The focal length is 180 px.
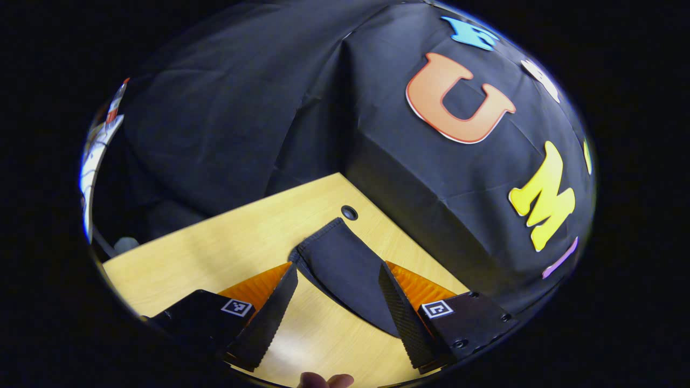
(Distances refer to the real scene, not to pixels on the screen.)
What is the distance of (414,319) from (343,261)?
0.875ft

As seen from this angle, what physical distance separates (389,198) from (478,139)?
352 mm

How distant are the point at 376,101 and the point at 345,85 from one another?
12.0cm

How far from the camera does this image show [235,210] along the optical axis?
27.9 centimetres

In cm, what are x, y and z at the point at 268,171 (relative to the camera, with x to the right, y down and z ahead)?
(-27.6, -11.0, 58.6)

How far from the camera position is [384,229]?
50.7cm

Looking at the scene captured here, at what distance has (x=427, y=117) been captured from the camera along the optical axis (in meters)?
0.396

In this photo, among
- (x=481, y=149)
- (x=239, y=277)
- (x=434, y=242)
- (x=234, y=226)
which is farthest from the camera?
(x=434, y=242)

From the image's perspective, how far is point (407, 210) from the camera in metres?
0.519

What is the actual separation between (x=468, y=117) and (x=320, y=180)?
19.62 inches

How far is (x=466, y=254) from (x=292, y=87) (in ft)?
2.697

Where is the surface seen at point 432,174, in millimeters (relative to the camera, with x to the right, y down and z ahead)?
(249, -72, 436)

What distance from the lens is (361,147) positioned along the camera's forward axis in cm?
51.8

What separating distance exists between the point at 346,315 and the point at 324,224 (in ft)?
0.751

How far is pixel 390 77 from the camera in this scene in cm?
38.3

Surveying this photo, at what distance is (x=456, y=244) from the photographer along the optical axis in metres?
0.455

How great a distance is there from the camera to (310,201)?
0.424m

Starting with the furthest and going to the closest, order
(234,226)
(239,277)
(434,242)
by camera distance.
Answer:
(434,242) → (234,226) → (239,277)

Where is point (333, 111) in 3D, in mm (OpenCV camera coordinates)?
(-34, -324, 506)

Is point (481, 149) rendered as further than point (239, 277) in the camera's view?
Yes

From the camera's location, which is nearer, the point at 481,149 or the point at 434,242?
the point at 481,149

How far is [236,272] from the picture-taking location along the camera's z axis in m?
0.203

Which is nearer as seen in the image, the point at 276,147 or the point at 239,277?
the point at 239,277
